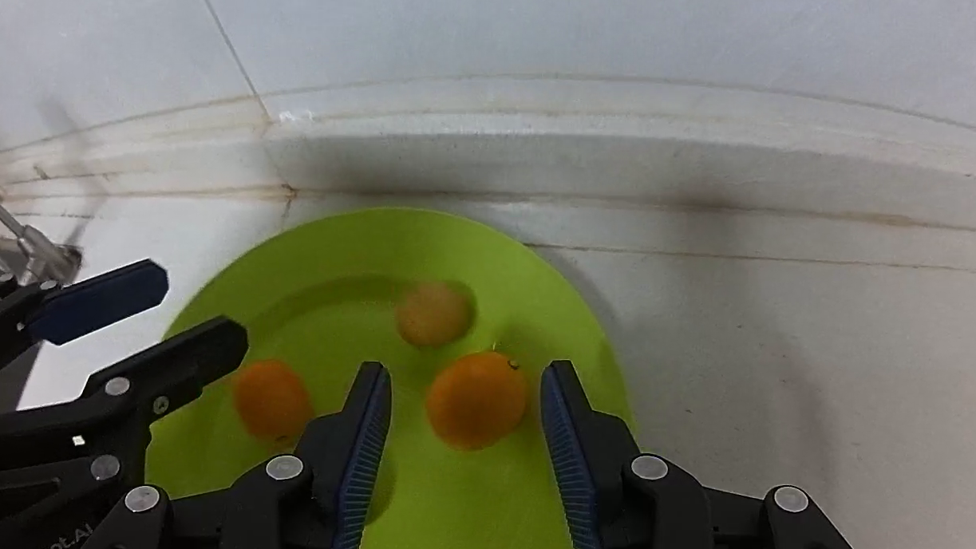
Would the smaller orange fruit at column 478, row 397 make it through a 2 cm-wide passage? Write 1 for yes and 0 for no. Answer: 0
